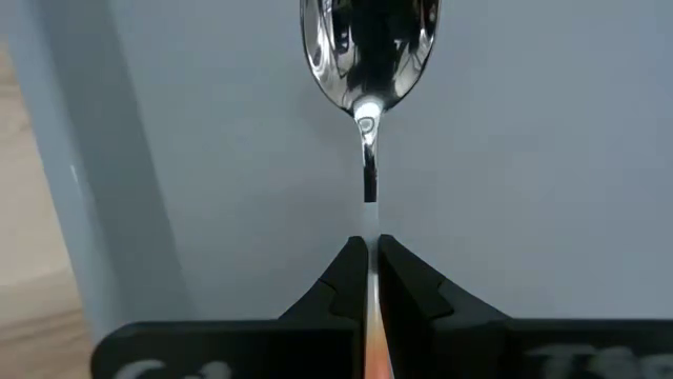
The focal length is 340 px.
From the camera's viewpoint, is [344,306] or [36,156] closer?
[344,306]

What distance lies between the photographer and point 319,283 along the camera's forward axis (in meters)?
0.073

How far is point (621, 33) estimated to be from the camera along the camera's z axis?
16.1 cm

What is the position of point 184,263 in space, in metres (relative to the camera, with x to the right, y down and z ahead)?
(-0.059, 0.027, 0.128)

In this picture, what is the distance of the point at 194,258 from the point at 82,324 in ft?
0.132

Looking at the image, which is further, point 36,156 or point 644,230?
point 644,230

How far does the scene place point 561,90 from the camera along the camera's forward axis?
15.5 cm

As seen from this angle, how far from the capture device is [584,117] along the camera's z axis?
156 mm

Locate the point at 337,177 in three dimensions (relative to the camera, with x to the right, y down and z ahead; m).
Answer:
(-0.001, -0.006, 0.136)

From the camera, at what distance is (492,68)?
151 mm

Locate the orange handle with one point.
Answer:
[370,276]

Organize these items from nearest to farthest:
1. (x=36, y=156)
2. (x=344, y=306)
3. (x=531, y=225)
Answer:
(x=344, y=306) → (x=36, y=156) → (x=531, y=225)

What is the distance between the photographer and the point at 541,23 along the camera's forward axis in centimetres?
15.6

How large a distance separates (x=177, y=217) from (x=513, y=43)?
162 mm

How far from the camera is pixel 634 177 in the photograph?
15.9cm

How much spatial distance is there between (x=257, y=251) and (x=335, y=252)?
0.102 feet

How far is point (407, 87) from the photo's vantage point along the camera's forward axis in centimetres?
9.8

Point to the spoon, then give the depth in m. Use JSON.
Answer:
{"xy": [368, 63], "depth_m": 0.094}

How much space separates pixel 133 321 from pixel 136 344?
0.352 ft
